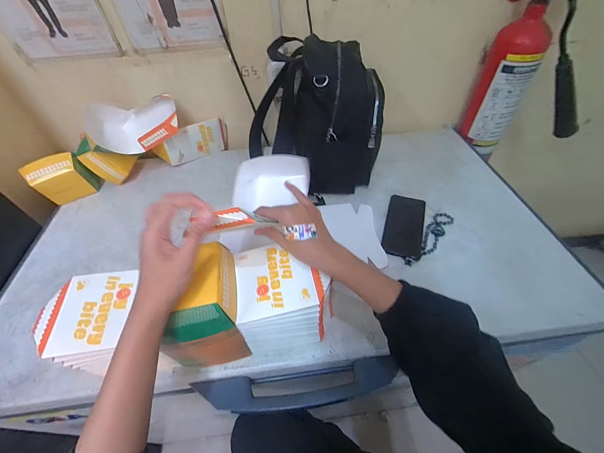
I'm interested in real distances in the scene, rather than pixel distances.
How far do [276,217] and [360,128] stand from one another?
32.7 centimetres

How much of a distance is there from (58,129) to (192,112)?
1.139 ft

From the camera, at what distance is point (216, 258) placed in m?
0.35

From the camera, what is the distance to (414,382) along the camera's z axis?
36.3 centimetres

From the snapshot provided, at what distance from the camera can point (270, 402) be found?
0.41m

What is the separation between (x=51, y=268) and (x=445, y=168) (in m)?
0.91

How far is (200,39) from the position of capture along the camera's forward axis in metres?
0.62

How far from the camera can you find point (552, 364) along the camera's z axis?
1.855 feet

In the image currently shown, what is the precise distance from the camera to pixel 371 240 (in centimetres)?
53.5

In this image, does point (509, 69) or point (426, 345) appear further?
point (509, 69)

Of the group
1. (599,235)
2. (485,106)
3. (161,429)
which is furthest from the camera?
(599,235)

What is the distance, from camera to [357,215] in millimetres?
583

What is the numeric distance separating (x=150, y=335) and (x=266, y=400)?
0.764ft

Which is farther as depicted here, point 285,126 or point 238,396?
point 285,126

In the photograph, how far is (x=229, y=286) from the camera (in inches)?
13.66

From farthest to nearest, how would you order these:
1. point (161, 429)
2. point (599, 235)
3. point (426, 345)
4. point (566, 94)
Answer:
point (599, 235), point (161, 429), point (566, 94), point (426, 345)

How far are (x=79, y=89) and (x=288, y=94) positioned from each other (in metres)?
0.53

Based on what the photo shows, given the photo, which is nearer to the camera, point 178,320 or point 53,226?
point 178,320

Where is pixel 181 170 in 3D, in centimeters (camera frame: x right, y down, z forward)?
(-33.0, -15.4, 74.2)

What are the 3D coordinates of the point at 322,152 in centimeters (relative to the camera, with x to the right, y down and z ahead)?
(4.4, -15.8, 57.3)

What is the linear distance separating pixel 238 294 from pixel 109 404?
0.533ft

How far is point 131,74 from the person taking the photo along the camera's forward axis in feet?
2.14

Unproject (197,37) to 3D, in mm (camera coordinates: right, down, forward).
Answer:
(-237, -429, 614)
